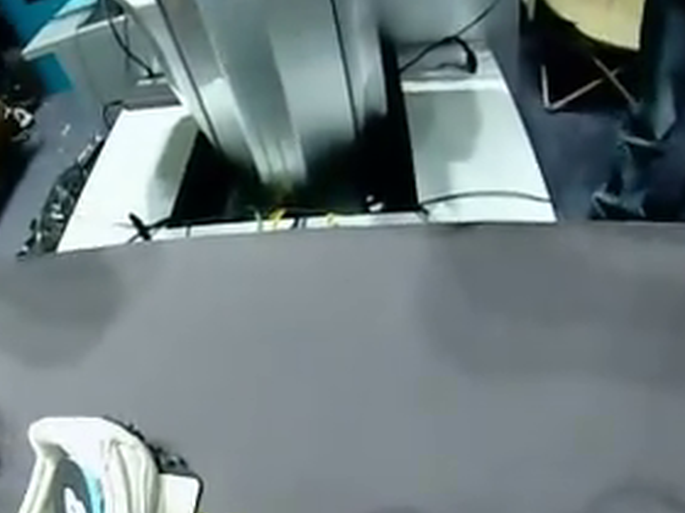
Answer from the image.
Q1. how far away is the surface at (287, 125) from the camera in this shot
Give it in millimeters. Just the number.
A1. 730

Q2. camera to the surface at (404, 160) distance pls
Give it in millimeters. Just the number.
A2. 875

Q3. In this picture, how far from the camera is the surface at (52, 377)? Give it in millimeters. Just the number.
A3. 402

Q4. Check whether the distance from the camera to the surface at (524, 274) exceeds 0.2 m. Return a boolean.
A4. true

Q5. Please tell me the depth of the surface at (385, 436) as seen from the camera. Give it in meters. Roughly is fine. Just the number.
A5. 0.34

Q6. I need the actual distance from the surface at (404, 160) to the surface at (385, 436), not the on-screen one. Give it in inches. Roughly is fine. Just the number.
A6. 24

